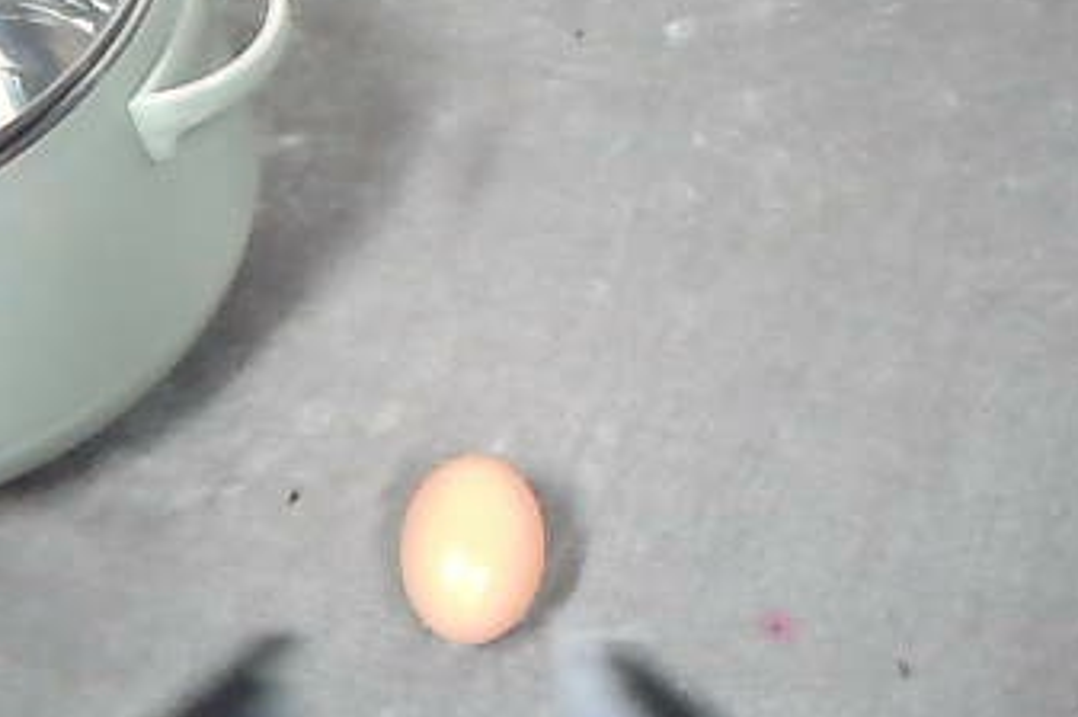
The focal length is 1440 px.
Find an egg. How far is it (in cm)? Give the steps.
Location: (471, 555)
Edge pixels: (473, 456), (473, 641)
Size in pixels = 641 − 456 = 185 px
True size ≈ 5.5 cm
Distance from the camera = focal length × true size / size in pixels = 1440 × 5.5 / 185 = 42.8 cm
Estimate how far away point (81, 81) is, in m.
0.39
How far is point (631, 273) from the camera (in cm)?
50.6
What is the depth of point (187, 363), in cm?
50.4
